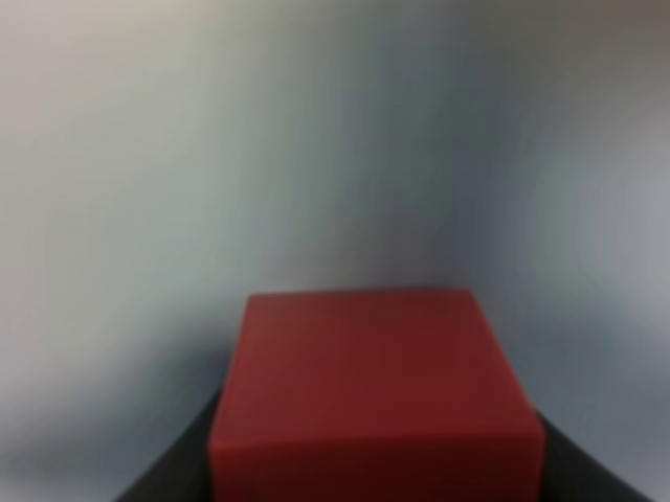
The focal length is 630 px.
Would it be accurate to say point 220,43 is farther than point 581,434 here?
No

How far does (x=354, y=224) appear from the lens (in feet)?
0.375

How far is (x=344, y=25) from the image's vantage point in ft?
0.328

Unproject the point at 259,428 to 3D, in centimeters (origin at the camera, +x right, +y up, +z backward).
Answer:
(-1.1, -2.5, -9.2)

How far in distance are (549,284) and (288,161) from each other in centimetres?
5.7

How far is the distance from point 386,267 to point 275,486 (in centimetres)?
4.5

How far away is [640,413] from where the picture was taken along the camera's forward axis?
0.099 meters

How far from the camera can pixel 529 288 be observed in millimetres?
124

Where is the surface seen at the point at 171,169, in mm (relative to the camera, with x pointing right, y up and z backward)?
(-27, 14, -106)

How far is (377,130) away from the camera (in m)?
0.108

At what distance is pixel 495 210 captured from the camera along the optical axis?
0.116 m

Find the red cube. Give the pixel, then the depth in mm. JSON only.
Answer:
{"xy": [372, 387], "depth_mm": 99}

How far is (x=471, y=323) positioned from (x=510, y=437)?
1.03 inches

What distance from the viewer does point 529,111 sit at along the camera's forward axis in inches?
4.31

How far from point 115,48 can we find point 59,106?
13mm

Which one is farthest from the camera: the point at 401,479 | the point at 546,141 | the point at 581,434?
the point at 581,434

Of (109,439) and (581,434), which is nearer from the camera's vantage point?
(109,439)

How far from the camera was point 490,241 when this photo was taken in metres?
0.119
